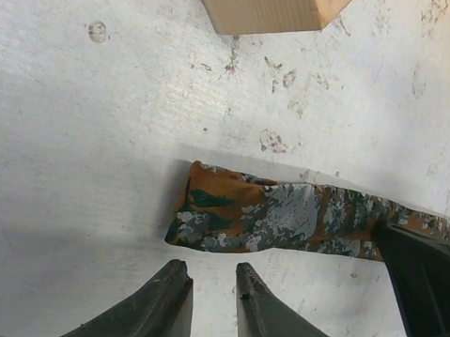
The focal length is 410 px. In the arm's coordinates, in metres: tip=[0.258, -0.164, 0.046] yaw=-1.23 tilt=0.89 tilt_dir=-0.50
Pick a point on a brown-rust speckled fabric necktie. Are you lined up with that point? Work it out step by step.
Brown-rust speckled fabric necktie: pixel (245, 213)
Going straight down, the gripper lands at: (154, 239)
Gap right in the image: about 0.040 m
Gap up in the image: about 0.007 m
Image right, in the arm's axes = (cos(yaw), sin(yaw)) = (cos(-1.23), sin(-1.23)) = (0.334, -0.942)
Image up, in the arm's axes = (-sin(yaw), cos(yaw)) = (0.942, 0.334)
Move = gap right * image right + gap up * image up = 0.040 * (0.334, -0.942) + 0.007 * (0.942, 0.334) = (0.020, -0.035) m
New position = tip + move = (0.258, -0.164) + (0.020, -0.035) = (0.278, -0.199) m
Length of the move = sqrt(0.020^2 + (-0.035)^2) = 0.040 m
Lined up (within 0.02 m)? 0.040 >= 0.02, so no
